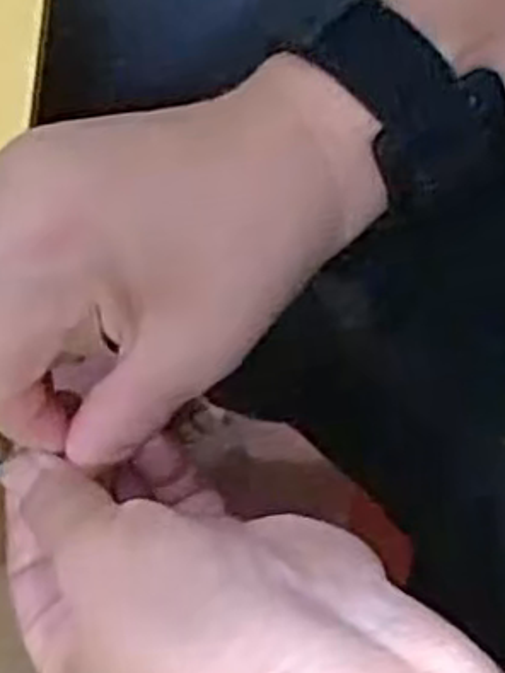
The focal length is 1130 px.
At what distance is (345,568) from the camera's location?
26.8 cm

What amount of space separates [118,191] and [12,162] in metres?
0.033

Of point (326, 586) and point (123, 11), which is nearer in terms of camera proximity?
point (326, 586)

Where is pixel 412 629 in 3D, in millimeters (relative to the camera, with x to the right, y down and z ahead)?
(37, 68, 261)

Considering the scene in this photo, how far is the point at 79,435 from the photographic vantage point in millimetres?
304

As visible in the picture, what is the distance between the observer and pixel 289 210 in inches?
11.20

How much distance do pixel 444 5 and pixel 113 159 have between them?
88mm

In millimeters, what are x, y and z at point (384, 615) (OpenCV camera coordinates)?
(31, 65, 261)

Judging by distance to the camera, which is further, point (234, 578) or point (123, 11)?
point (123, 11)

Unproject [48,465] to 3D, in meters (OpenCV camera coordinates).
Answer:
(-0.055, 0.035, 0.302)

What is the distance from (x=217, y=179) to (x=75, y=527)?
3.55 inches

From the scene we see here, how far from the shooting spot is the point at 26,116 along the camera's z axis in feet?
1.166

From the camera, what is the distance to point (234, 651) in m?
0.244

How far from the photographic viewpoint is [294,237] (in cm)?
28.8

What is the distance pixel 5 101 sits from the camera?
355 millimetres

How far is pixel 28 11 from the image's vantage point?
36.8 centimetres

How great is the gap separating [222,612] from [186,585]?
1.1 centimetres

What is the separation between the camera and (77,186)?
0.267 m

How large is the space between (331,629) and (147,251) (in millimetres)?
98
